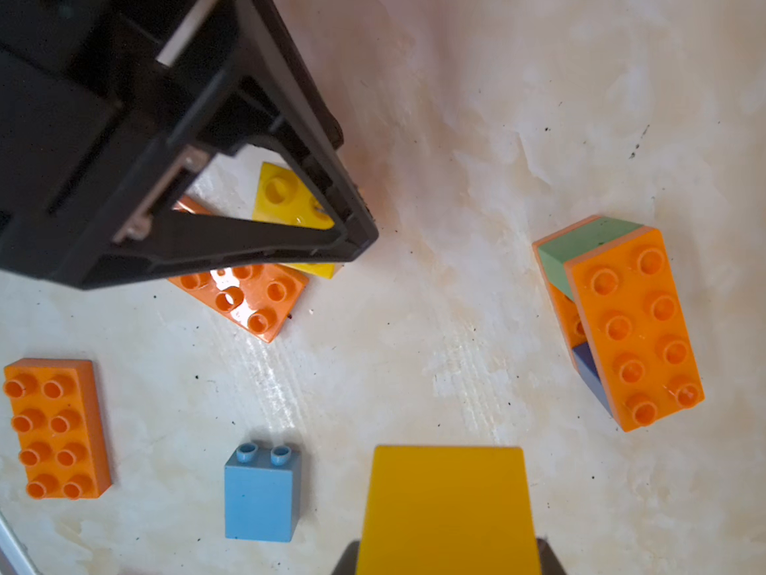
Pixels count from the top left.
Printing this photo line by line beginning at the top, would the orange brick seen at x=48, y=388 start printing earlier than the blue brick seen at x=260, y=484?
yes

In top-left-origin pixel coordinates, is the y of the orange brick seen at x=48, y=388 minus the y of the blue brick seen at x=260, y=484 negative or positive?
negative

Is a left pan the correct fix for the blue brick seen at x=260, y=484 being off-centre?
yes

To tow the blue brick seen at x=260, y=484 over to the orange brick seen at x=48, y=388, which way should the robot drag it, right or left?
left

